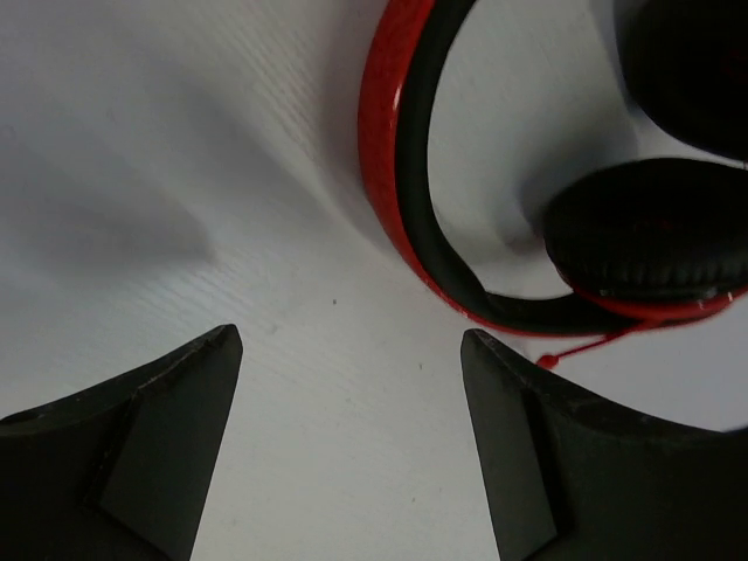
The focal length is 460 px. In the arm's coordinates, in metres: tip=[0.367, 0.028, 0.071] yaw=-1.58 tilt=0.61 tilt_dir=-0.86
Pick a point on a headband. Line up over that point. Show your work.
Headband: pixel (388, 152)
Spot straight below the gripper: (298, 275)
Error right in the image: about 0.023 m
Error up in the image: about 0.053 m
Image right, in the arm's axes = (cos(yaw), sin(yaw)) = (cos(-1.58), sin(-1.58)) = (-0.009, -1.000)
Image up, in the arm's axes = (-sin(yaw), cos(yaw)) = (1.000, -0.009)
Move = error right * image right + error up * image up = 0.023 * (-0.009, -1.000) + 0.053 * (1.000, -0.009) = (0.053, -0.023) m
Target = tip + move = (0.367, 0.028) + (0.053, -0.023) = (0.420, 0.005) m
Length of the move = sqrt(0.053^2 + (-0.023)^2) = 0.058 m
Lined up to begin with (within 0.02 m)? 0.058 >= 0.02, so no
